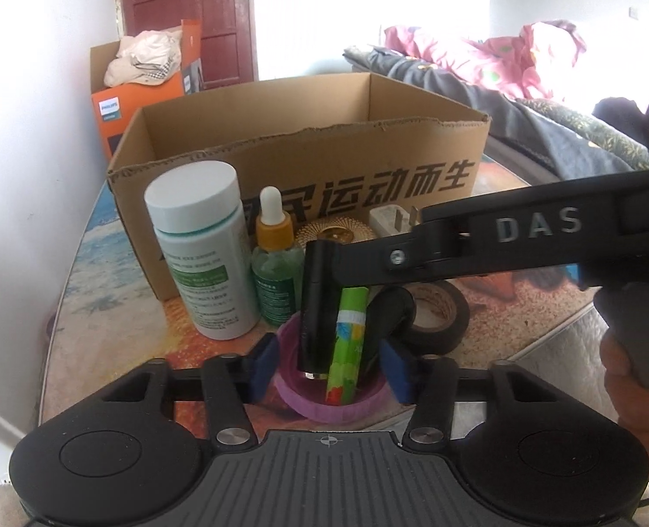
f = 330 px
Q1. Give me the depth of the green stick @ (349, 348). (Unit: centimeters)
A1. Roughly 16.1 centimeters from the viewpoint.

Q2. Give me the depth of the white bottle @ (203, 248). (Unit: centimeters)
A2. Roughly 15.4 centimeters from the viewpoint.

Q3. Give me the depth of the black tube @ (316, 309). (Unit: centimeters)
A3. Roughly 17.2 centimeters from the viewpoint.

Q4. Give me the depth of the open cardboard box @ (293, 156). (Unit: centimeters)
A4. Roughly 19.7 centimeters from the viewpoint.

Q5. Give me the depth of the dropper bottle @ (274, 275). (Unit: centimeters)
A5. Roughly 18.1 centimeters from the viewpoint.

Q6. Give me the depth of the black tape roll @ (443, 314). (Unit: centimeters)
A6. Roughly 21.3 centimeters from the viewpoint.

